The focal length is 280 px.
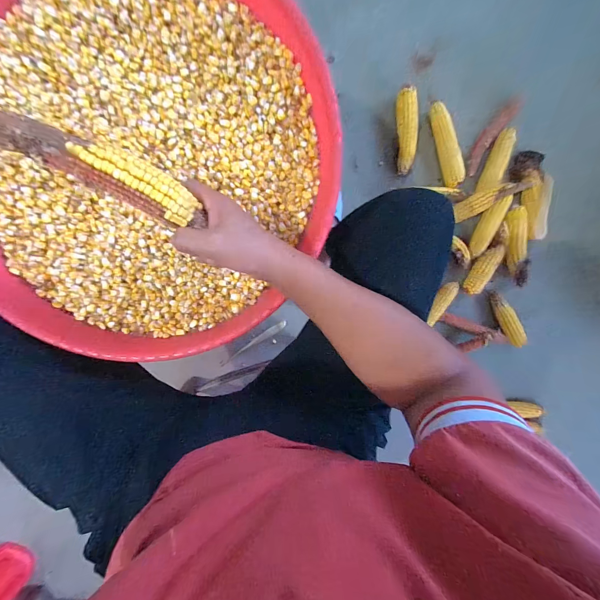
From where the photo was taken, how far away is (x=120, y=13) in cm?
31.8

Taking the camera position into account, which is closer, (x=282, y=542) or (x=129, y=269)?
(x=282, y=542)

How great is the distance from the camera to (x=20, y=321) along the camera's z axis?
1.062ft

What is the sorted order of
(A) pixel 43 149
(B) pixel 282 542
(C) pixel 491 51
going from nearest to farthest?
(B) pixel 282 542
(A) pixel 43 149
(C) pixel 491 51

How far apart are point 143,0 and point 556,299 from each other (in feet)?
4.562

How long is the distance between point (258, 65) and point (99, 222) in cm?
26.9

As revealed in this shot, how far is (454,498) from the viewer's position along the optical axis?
0.184 m

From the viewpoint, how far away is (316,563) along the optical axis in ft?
0.532

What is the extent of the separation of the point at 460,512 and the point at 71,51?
580mm

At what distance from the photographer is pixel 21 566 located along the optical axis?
2.529 ft

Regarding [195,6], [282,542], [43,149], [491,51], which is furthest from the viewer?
[491,51]

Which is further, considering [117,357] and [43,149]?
[117,357]

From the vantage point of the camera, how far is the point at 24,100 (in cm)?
33.2

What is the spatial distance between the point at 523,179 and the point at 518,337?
1.416ft

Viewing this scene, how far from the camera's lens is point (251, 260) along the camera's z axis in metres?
0.266

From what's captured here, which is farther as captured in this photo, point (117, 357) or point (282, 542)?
point (117, 357)

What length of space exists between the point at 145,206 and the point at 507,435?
34.9 centimetres

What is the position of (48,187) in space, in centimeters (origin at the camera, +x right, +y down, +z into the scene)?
(-31.0, -13.9, 34.2)

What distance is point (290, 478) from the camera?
0.246 metres

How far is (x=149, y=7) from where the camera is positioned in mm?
318

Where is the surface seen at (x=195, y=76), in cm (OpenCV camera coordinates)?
(-12.8, -27.2, 33.7)

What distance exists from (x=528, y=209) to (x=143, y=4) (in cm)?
89.6

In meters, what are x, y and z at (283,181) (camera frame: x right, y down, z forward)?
(-0.021, -0.151, 0.354)
